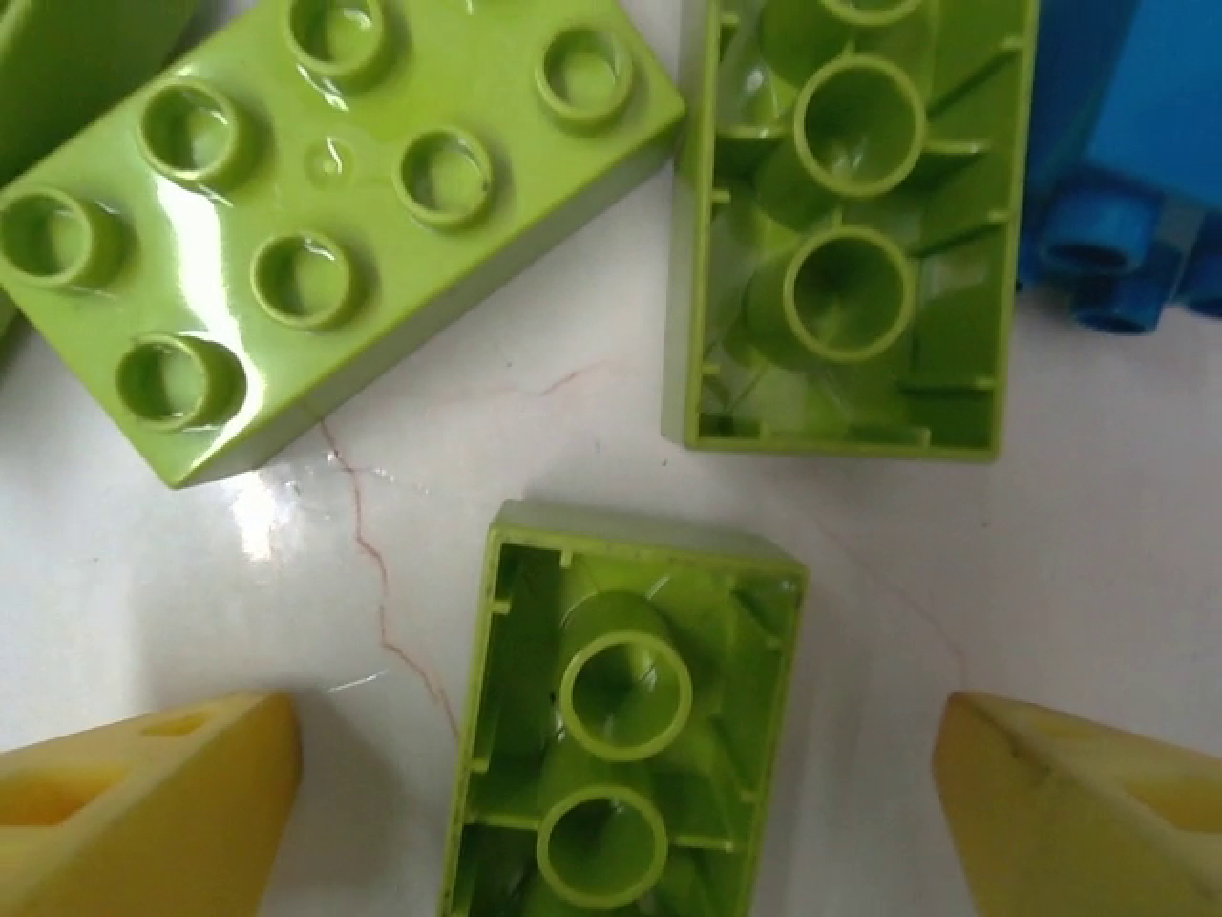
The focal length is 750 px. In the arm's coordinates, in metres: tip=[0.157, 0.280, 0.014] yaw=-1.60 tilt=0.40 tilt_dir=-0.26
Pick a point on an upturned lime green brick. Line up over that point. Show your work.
Upturned lime green brick: at (621, 709)
Going straight down, the gripper lands at: (618, 726)
Offset right in the picture ≈ 0.000 m
Offset up in the picture ≈ 0.006 m
Picture right, in the arm's axes = (cos(yaw), sin(yaw)) = (cos(-1.60), sin(-1.60)) = (-0.029, -1.000)
Picture up, in the arm's axes = (-sin(yaw), cos(yaw)) = (1.000, -0.029)
Move = offset right × picture right + offset up × picture up = 0.000 × (-0.029, -1.000) + 0.006 × (1.000, -0.029) = (0.006, 0.000) m
Target = tip + move = (0.157, 0.280) + (0.006, 0.000) = (0.163, 0.280) m
Distance to move = √(0.006² + 0.000²) = 0.006 m
Lined up to begin with (within 0.02 m)? 0.006 < 0.02, so yes
